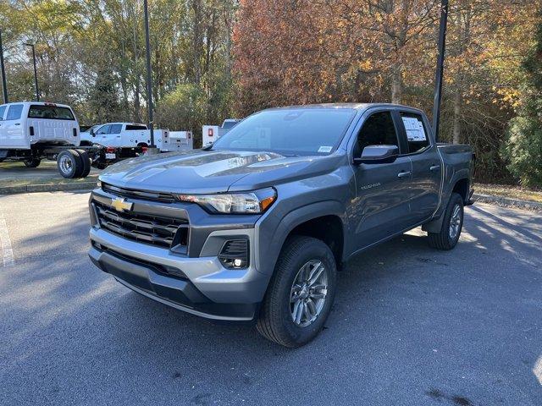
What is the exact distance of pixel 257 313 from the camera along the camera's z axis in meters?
2.78

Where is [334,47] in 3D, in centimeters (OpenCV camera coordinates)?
(167, -412, 1091)

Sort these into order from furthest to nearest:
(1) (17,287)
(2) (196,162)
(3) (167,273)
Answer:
1. (1) (17,287)
2. (2) (196,162)
3. (3) (167,273)

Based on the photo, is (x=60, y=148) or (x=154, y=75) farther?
(x=154, y=75)

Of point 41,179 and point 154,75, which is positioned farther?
point 154,75

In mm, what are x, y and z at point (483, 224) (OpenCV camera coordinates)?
(3843, 391, 7461)

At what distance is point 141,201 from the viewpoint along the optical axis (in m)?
2.88

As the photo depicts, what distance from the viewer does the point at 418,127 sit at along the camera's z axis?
5.01 meters

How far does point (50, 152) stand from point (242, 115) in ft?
33.9

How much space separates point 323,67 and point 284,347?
33.1 feet

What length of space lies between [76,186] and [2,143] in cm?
531

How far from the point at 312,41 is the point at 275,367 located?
10471mm

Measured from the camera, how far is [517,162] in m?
12.4

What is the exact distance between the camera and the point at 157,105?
86.4 ft

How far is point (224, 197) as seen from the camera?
265 cm

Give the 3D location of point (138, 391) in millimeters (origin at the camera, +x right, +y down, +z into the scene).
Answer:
(-847, 1205, 2633)

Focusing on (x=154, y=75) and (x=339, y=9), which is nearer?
(x=339, y=9)

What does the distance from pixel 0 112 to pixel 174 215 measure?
14674 mm

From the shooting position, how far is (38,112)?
13836mm

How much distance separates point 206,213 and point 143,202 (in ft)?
1.71

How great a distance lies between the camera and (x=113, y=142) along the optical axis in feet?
63.4

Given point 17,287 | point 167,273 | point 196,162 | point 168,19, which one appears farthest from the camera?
point 168,19

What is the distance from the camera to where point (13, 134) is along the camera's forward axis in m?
13.6
